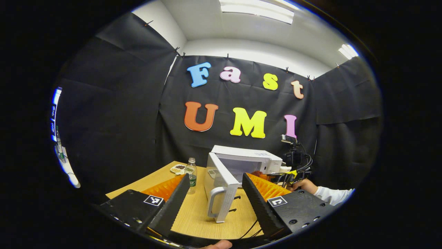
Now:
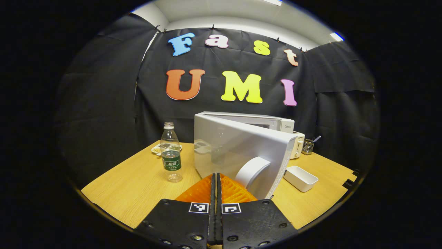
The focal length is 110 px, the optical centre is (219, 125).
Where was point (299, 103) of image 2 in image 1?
[299, 137]
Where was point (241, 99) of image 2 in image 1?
[246, 134]
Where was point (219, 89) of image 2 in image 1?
[228, 124]
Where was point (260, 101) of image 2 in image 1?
[263, 136]
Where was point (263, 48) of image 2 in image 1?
[271, 83]
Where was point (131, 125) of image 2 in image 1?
[150, 145]
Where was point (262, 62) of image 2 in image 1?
[269, 98]
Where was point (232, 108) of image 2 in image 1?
[238, 141]
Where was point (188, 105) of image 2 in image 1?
[202, 136]
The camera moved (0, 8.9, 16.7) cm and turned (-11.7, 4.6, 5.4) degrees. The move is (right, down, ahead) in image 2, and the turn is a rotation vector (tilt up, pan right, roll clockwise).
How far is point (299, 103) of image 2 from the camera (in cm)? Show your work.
In image 1: (299, 137)
Lens distortion: too large to triangulate
Depth: about 79.7 cm
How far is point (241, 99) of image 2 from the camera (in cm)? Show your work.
In image 1: (246, 134)
Lens distortion: too large to triangulate
Depth: about 81.8 cm
